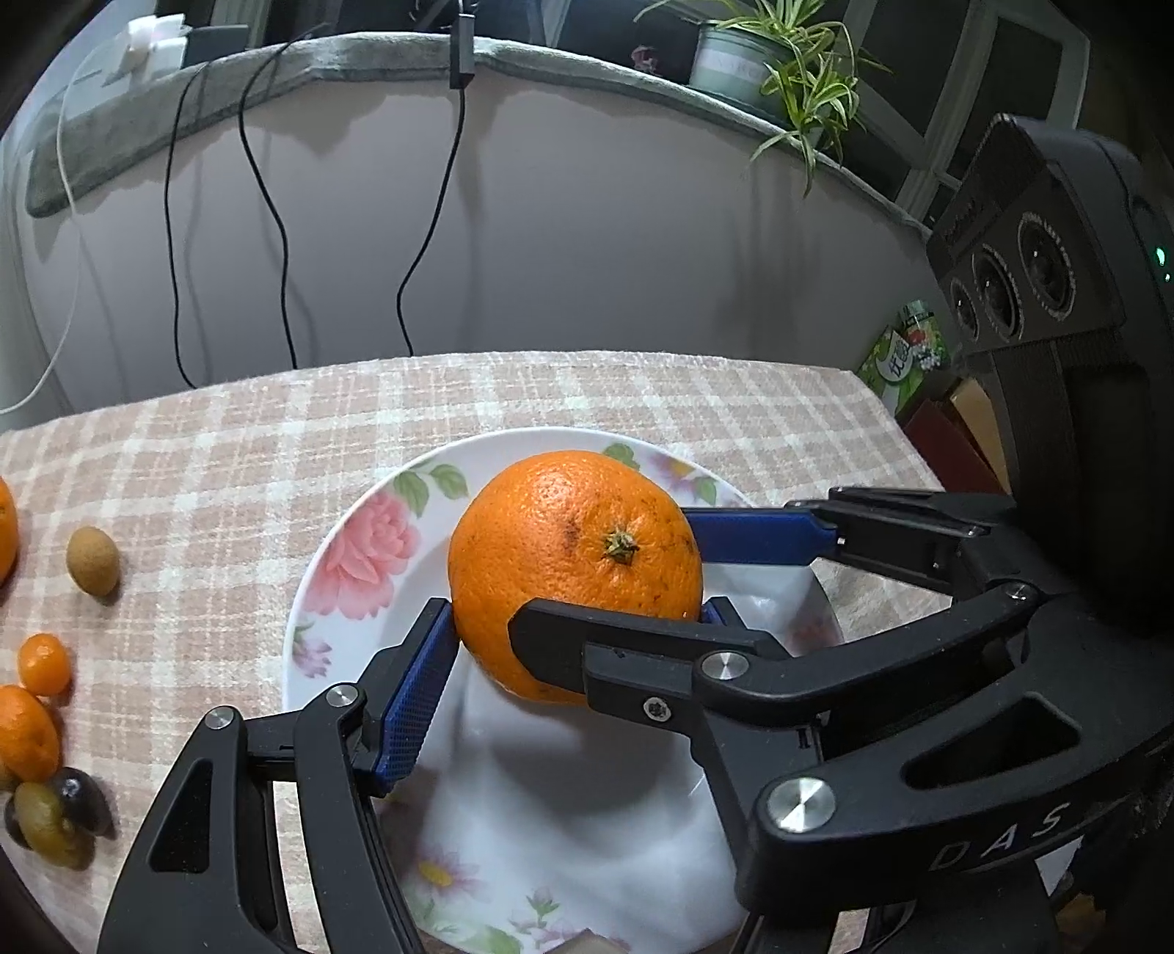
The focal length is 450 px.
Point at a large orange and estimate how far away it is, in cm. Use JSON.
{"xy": [569, 525], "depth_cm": 10.3}
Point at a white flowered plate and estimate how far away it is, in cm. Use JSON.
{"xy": [536, 826], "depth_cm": 10.2}
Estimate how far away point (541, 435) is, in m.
0.168
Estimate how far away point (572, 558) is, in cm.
10.0
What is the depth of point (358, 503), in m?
0.129
